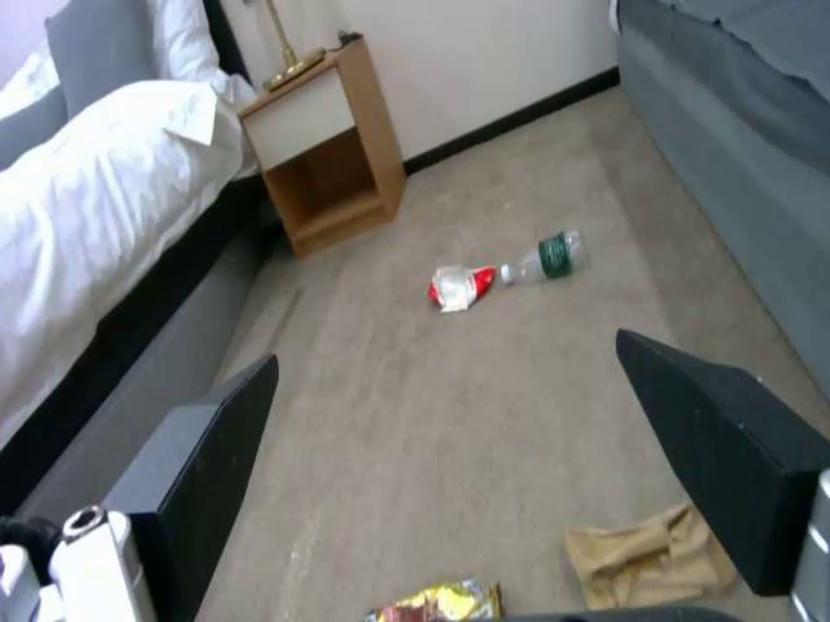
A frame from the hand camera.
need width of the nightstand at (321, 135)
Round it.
roughly 0.49 meters
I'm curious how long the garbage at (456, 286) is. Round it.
It's about 0.14 meters long.
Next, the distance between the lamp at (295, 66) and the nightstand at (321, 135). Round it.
Just about 0.18 meters.
